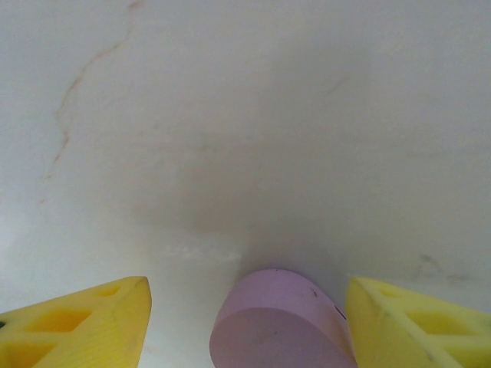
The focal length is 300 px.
To reach the pink charging case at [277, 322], how far do I go left or right, up or down, forward or back, in m?
0.009 meters to the right / 0.005 meters down / 0.007 meters back.
